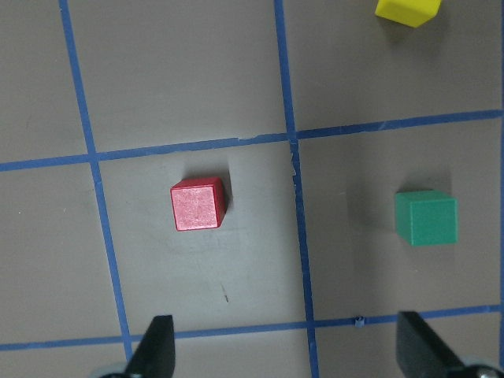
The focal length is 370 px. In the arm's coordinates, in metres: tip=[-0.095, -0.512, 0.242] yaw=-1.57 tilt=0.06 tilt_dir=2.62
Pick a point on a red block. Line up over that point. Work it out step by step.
Red block: at (198, 202)
Spot straight below the gripper: (273, 198)
Offset right in the picture ≈ -0.080 m
Offset up in the picture ≈ 0.007 m
Picture right, in the arm's axes = (cos(yaw), sin(yaw)) = (cos(-1.57), sin(-1.57)) = (0.001, -1.000)
Picture up, in the arm's axes = (-sin(yaw), cos(yaw)) = (1.000, 0.001)
Move = offset right × picture right + offset up × picture up = -0.080 × (0.001, -1.000) + 0.007 × (1.000, 0.001) = (0.007, 0.080) m
New position = tip + move = (-0.095, -0.512) + (0.007, 0.080) = (-0.088, -0.432) m
Distance to move = √(0.007² + 0.080²) = 0.080 m
Lined up to begin with (within 0.02 m)? 0.080 ≥ 0.02, so no
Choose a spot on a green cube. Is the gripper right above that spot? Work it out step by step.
Green cube: at (426, 213)
Spot straight below the gripper: (273, 198)
Offset right in the picture ≈ 0.161 m
Offset up in the picture ≈ -0.008 m
Picture right, in the arm's axes = (cos(yaw), sin(yaw)) = (cos(-1.57), sin(-1.57)) = (0.001, -1.000)
Picture up, in the arm's axes = (-sin(yaw), cos(yaw)) = (1.000, 0.001)
Move = offset right × picture right + offset up × picture up = 0.161 × (0.001, -1.000) + (-0.008) × (1.000, 0.001) = (-0.008, -0.161) m
New position = tip + move = (-0.095, -0.512) + (-0.008, -0.161) = (-0.103, -0.673) m
Distance to move = √((-0.008)² + (-0.161)²) = 0.161 m
Lined up (within 0.02 m)? 0.161 ≥ 0.02, so no
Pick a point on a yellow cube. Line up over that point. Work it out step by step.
Yellow cube: at (412, 13)
Spot straight below the gripper: (273, 198)
Offset right in the picture ≈ 0.139 m
Offset up in the picture ≈ 0.192 m
Picture right, in the arm's axes = (cos(yaw), sin(yaw)) = (cos(-1.57), sin(-1.57)) = (0.001, -1.000)
Picture up, in the arm's axes = (-sin(yaw), cos(yaw)) = (1.000, 0.001)
Move = offset right × picture right + offset up × picture up = 0.139 × (0.001, -1.000) + 0.192 × (1.000, 0.001) = (0.192, -0.139) m
New position = tip + move = (-0.095, -0.512) + (0.192, -0.139) = (0.097, -0.651) m
Distance to move = √(0.192² + (-0.139)²) = 0.237 m
Lined up to begin with (within 0.02 m)? 0.237 ≥ 0.02, so no
